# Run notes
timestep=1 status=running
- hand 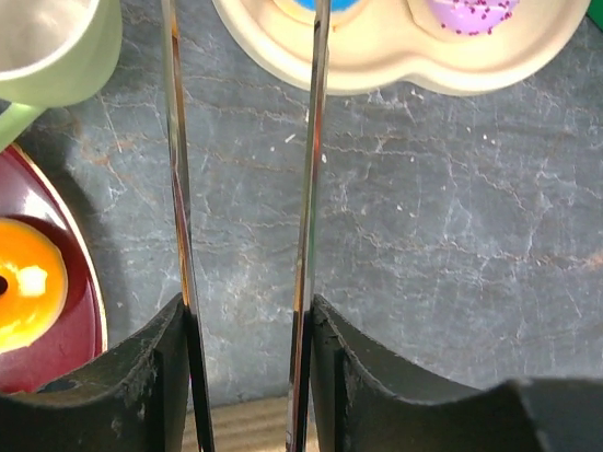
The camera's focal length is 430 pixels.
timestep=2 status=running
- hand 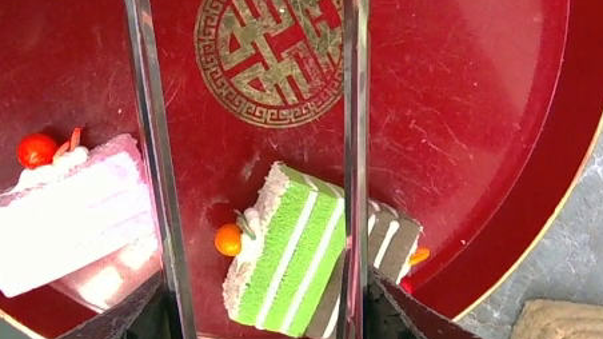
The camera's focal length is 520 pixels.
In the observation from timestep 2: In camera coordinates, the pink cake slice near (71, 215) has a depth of 18.6 cm.
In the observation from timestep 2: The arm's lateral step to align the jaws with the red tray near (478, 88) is 9.8 cm to the right.
